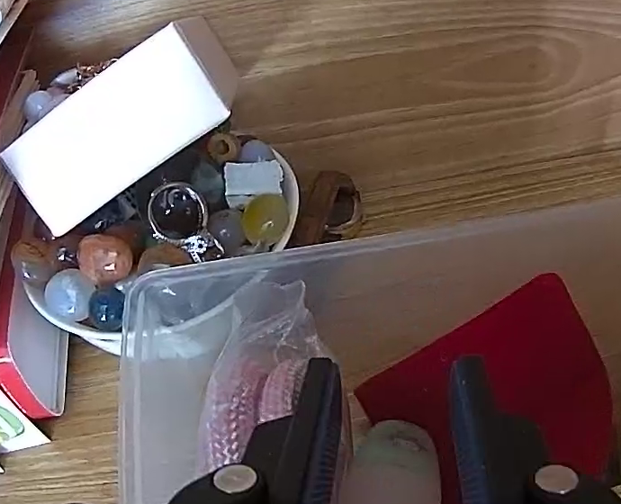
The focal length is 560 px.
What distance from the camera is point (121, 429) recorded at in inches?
4.59

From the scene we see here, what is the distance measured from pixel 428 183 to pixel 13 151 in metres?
0.201

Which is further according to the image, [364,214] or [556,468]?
[364,214]

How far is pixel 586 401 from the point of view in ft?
0.468

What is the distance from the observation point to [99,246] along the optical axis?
6.56 inches

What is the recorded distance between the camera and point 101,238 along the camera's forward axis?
0.168 metres

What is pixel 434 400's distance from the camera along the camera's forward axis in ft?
0.520

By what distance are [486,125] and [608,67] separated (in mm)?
79

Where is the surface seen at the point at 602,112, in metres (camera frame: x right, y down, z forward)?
(0.163, -0.080, 0.273)

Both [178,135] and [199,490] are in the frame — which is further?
[178,135]

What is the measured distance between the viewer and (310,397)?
0.344ft

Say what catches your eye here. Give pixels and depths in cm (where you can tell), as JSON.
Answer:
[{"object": "white box", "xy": [121, 122], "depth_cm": 15.4}, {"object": "clear plastic bin", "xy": [256, 268]}, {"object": "teal cap", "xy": [392, 496]}]

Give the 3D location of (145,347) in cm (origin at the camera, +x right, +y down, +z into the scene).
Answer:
(-4.2, 2.4, 13.5)

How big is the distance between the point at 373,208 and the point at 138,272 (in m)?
0.135

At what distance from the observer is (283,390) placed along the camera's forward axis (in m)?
0.121

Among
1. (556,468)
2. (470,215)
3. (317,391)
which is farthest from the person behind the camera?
(470,215)

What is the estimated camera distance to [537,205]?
0.266 meters

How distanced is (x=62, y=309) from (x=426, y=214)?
0.575ft
